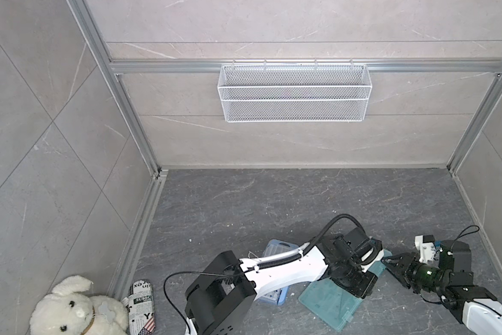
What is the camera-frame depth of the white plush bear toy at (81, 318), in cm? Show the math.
Actual size ~ 22.3 cm
Edges: (34, 305), (128, 331)
Size in the image = sqrt((128 - 34)**2 + (331 - 305)**2) = 98 px
Focal length ~ 310 px
Depth = focal length * actual size / size in the image = 310 * 22.3 / 98 = 70.5 cm
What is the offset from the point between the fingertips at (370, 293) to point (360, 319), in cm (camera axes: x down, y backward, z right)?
8.5, -4.1, -1.8
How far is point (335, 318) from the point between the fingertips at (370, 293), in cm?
11.6
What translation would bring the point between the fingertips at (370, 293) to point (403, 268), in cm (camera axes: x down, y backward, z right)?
-8.2, 7.2, 6.0
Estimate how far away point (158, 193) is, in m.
1.183
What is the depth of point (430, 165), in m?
1.265
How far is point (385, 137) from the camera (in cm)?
116.2
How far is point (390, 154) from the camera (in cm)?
123.0
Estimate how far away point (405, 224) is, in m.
1.068
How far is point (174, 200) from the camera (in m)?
1.137
